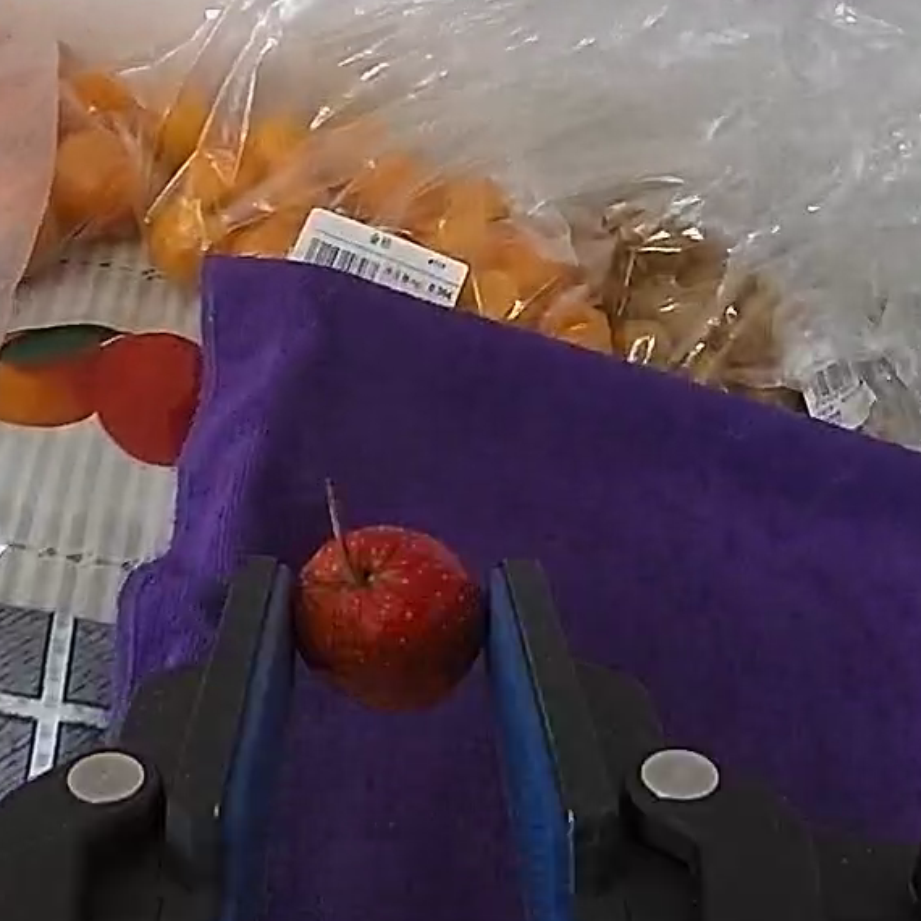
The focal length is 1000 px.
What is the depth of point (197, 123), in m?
0.329
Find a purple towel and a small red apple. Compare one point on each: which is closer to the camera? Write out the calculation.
Purple towel: pixel (756, 601), depth ≈ 29.9 cm
Small red apple: pixel (388, 611), depth ≈ 11.7 cm
Comparison: 11.7 < 29.9
Answer: small red apple
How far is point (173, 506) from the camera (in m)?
0.256
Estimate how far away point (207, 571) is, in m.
0.224
